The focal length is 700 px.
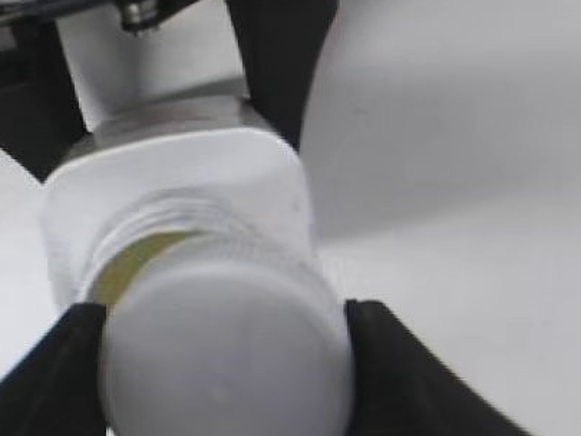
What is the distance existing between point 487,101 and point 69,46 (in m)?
0.142

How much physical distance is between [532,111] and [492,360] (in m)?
0.089

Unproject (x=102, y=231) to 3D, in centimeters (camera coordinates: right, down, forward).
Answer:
(-4.1, 0.3, 15.3)

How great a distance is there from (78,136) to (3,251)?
76 mm

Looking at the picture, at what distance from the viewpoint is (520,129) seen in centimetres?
24.3

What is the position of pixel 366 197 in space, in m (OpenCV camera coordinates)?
(0.027, -0.007, 0.253)

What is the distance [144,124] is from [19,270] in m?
0.102

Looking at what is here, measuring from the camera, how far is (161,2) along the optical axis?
163 mm

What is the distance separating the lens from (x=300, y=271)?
110mm

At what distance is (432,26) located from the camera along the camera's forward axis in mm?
239

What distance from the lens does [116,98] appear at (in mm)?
237

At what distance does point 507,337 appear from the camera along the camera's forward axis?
0.853ft

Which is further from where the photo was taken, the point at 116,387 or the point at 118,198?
the point at 118,198

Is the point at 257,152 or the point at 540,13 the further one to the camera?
the point at 540,13

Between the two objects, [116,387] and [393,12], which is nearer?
[116,387]

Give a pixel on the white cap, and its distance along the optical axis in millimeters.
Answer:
(224,379), 106 millimeters

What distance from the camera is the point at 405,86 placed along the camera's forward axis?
244 millimetres

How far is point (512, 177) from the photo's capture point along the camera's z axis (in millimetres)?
247
